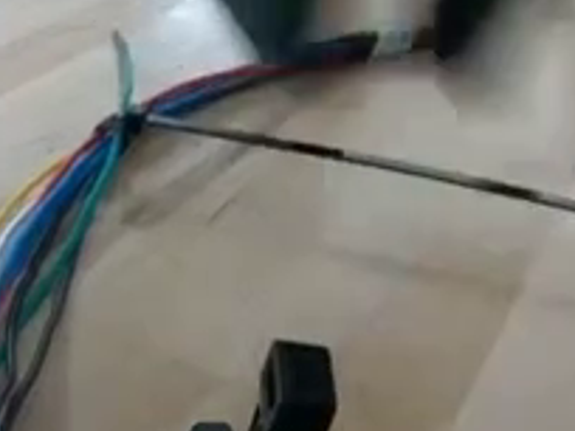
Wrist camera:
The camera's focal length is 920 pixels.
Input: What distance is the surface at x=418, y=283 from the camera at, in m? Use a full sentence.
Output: The camera sees the surface at x=418, y=283 at a depth of 0.239 m.
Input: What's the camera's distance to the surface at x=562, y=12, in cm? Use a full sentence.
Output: The surface at x=562, y=12 has a depth from the camera of 45.9 cm.
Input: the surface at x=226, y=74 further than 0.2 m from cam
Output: Yes.
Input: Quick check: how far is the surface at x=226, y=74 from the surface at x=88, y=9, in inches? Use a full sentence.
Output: The surface at x=88, y=9 lies at a distance from the surface at x=226, y=74 of about 3.6 in.
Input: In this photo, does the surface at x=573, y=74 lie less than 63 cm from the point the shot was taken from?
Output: Yes.
